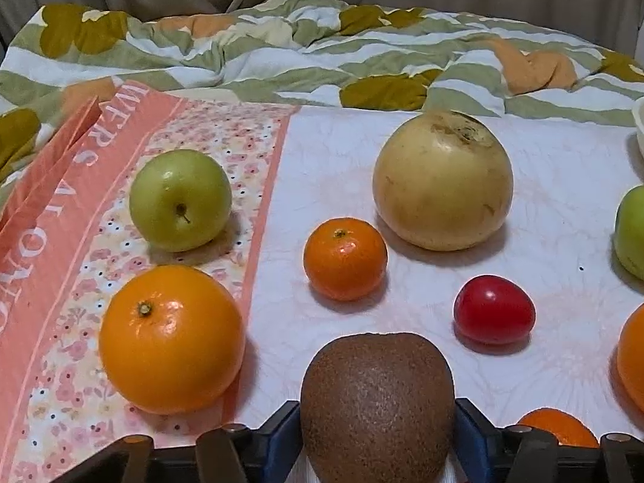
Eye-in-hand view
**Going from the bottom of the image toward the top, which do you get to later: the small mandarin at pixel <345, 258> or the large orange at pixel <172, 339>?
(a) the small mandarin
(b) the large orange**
a

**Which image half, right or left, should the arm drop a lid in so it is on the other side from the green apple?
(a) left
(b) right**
b

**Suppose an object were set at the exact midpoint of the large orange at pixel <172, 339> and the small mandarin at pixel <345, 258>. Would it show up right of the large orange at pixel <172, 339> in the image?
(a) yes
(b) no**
a

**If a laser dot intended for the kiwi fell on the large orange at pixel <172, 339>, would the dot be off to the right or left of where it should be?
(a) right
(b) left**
b

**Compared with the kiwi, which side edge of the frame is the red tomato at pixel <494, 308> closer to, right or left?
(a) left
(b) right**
b

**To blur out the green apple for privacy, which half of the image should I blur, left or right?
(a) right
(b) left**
b

